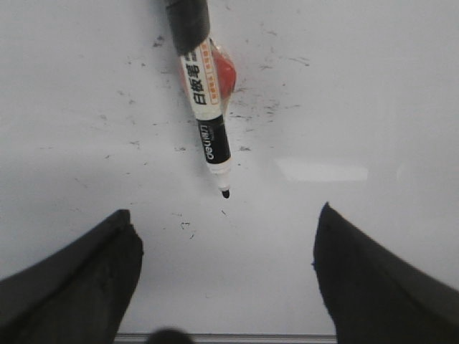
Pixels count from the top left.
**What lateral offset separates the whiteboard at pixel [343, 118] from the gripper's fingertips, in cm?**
Right: 6.8 cm

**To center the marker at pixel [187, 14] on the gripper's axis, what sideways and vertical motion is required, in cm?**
Left: 1.7 cm and up: 7.6 cm

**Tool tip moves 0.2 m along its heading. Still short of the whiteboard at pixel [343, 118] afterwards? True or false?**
False

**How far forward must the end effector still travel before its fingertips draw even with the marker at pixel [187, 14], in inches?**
Roughly 2.7 in

